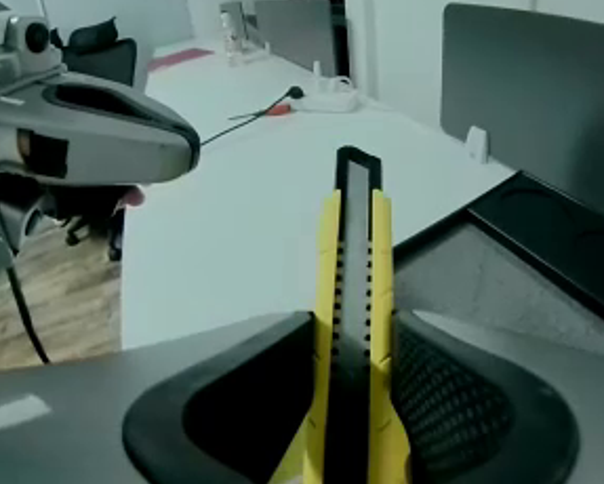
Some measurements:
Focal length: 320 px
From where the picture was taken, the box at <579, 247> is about 23.4 centimeters away.
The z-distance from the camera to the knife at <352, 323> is 12.5 centimeters.
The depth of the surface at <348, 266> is 12.8 centimeters.
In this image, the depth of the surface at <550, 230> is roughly 25.6 centimeters.
